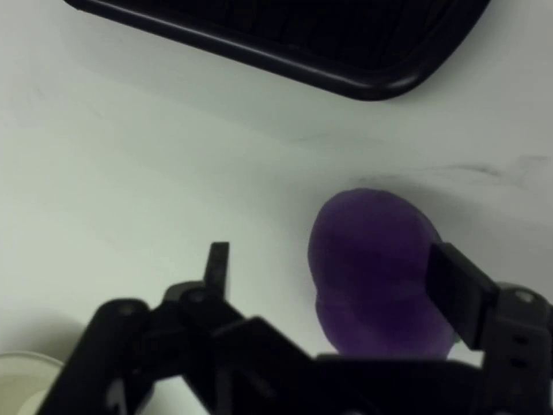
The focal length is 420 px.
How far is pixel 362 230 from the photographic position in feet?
0.615

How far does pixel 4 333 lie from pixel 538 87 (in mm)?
362

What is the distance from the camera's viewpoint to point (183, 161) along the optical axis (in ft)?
0.854

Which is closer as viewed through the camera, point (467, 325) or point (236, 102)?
point (467, 325)

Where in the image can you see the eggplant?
(372, 260)

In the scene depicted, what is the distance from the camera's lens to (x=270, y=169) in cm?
25.0

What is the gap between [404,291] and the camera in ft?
0.580

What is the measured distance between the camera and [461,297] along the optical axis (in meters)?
0.142

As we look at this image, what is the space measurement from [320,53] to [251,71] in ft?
0.136

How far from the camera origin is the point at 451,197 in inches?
9.11

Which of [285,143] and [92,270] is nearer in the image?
[285,143]

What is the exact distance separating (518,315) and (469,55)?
0.162 metres

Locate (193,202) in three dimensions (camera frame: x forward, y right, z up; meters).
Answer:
(0.259, -0.052, 0.003)

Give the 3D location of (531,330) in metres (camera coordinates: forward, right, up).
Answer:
(0.101, 0.058, -0.028)

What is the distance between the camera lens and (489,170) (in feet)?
0.747

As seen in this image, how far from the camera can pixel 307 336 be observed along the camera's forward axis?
24.7 centimetres

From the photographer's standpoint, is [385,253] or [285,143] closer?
[385,253]

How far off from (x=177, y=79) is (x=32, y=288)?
0.574 ft
